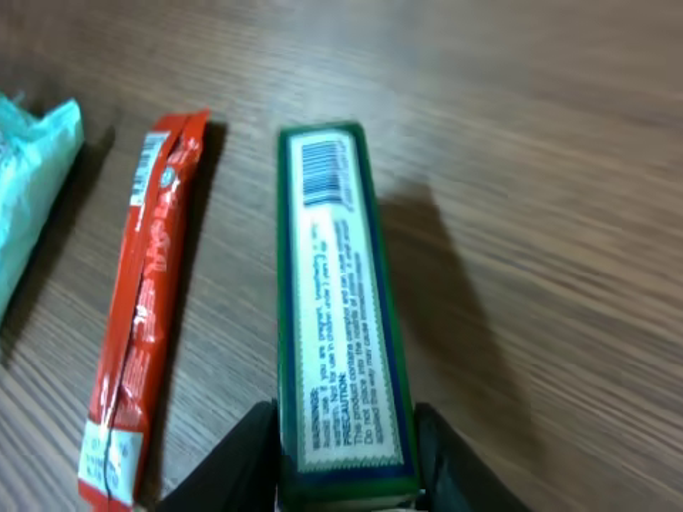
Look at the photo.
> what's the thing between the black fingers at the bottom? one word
box
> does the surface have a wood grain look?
Yes, it has a brown wood grain.
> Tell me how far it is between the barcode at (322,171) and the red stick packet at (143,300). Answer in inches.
Approximately 4 inches.
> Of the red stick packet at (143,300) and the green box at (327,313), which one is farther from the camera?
The red stick packet.
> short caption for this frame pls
Gripper at a small box, wrappers to the left
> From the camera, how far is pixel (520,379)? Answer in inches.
Approximately 5 inches.
